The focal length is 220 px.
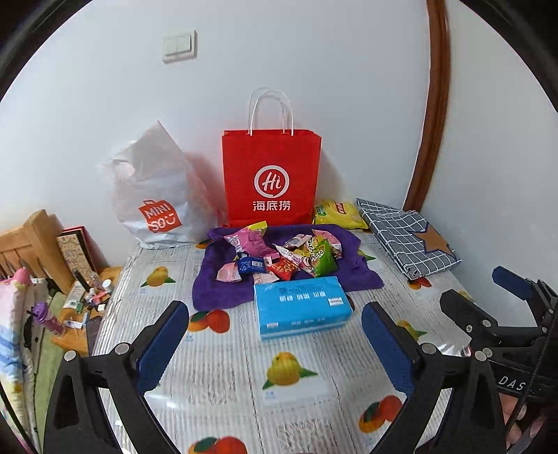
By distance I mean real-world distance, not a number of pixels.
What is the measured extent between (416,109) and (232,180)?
26.00 inches

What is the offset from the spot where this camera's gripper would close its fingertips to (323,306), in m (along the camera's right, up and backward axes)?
(0.079, -0.068, -0.201)

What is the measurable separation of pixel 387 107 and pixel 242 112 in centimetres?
44.4

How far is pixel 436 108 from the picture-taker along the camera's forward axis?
18.14 inches

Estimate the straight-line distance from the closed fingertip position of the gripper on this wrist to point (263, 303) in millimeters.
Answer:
212

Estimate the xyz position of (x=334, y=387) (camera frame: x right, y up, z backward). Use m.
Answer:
(0.091, -0.219, -0.263)

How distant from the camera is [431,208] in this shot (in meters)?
0.64

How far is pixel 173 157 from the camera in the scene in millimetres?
399

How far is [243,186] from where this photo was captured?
19.75 inches

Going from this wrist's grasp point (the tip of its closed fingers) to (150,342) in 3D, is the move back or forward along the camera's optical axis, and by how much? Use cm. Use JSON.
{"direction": "back", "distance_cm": 6.1}

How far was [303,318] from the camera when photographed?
1.039 feet

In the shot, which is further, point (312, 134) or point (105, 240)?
point (105, 240)

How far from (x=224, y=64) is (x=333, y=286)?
563 mm

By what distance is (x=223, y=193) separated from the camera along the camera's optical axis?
1.992ft

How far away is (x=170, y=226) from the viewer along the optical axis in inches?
18.86

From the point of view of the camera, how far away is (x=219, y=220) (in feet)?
1.89

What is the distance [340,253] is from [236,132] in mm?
398

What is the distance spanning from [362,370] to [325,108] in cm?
61.5

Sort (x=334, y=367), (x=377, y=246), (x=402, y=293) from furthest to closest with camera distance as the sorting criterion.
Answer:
(x=377, y=246) > (x=402, y=293) > (x=334, y=367)

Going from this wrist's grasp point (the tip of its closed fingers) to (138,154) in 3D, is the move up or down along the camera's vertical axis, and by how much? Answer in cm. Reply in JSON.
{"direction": "up", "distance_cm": 20.4}

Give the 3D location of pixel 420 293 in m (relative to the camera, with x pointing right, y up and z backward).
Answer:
(0.344, -0.118, -0.412)

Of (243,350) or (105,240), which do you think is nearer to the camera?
(243,350)

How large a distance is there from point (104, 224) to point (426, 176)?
46.42 inches

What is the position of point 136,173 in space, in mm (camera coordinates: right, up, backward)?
(-278, 140, -348)

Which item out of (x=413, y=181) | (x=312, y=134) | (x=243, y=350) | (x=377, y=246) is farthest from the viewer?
(x=413, y=181)

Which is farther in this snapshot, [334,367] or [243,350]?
[243,350]

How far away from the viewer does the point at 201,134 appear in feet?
1.60
